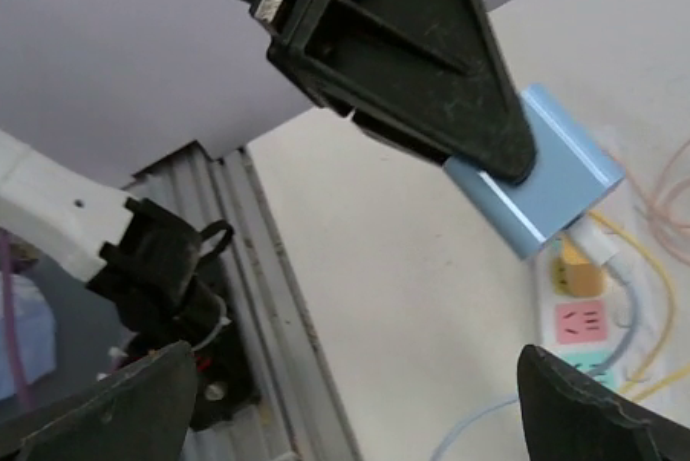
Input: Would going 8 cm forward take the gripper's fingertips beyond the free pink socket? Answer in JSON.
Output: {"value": false}
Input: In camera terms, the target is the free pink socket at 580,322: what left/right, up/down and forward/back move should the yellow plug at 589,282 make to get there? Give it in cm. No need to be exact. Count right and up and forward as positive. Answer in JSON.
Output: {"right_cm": -1, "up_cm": -3, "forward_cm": 0}
